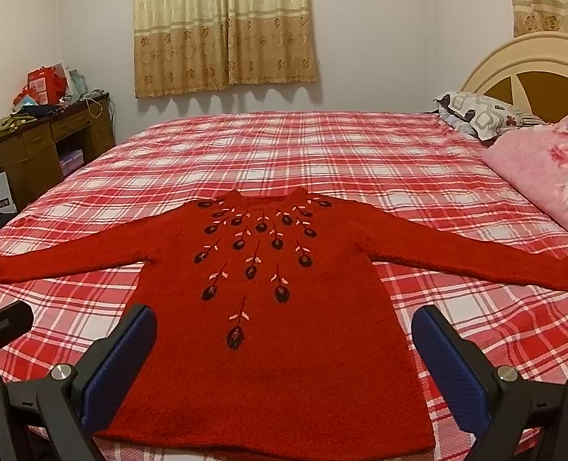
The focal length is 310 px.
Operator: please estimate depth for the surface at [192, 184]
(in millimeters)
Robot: 719 mm.
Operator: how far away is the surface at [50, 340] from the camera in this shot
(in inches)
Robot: 12.3 in.
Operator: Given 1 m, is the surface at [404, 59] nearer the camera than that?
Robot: No.
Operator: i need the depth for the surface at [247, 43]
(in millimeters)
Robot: 1927 mm.
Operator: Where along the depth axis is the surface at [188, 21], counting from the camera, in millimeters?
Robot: 1826 mm.
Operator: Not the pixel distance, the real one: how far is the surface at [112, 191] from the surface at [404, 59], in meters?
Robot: 2.195 m.
